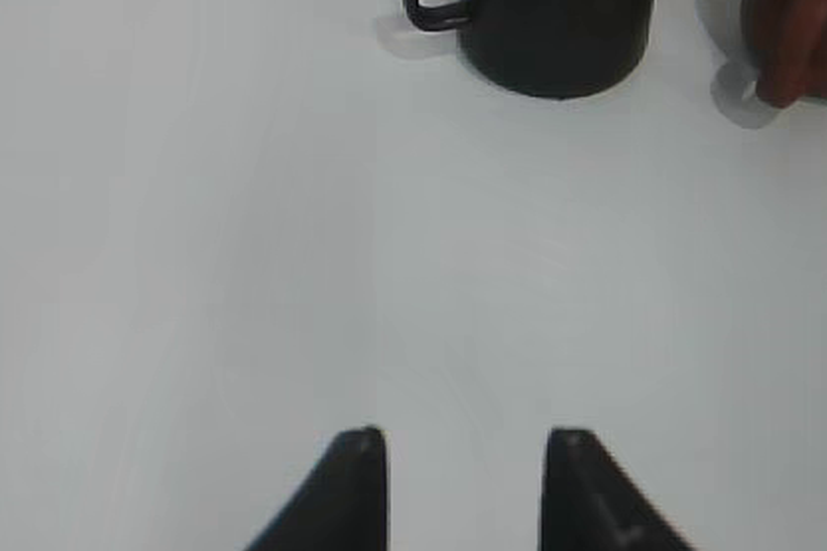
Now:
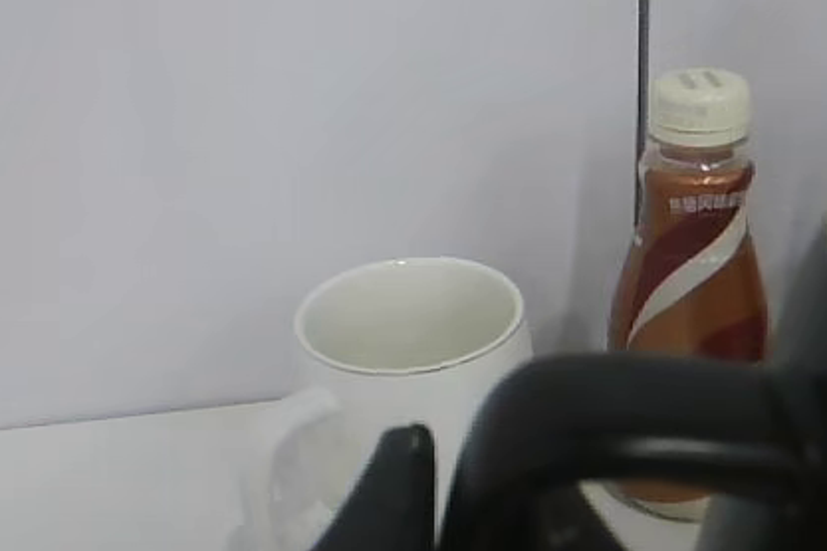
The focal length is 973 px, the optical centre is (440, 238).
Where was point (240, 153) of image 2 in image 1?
out of view
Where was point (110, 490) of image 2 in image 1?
out of view
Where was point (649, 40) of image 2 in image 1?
out of view
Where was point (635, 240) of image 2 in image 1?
out of view
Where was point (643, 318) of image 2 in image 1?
out of view
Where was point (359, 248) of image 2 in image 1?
out of view
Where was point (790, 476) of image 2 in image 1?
on the gripper
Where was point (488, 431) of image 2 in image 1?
on the gripper
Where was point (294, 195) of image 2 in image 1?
out of view
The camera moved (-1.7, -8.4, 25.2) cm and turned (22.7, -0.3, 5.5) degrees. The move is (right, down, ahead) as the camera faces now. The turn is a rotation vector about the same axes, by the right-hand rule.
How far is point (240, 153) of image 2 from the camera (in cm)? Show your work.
Same point in image 1: out of view, so can't triangulate
Depth ≈ 40.4 cm
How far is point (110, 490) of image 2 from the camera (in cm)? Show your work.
Same point in image 1: out of view, so can't triangulate
Depth ≈ 40.0 cm
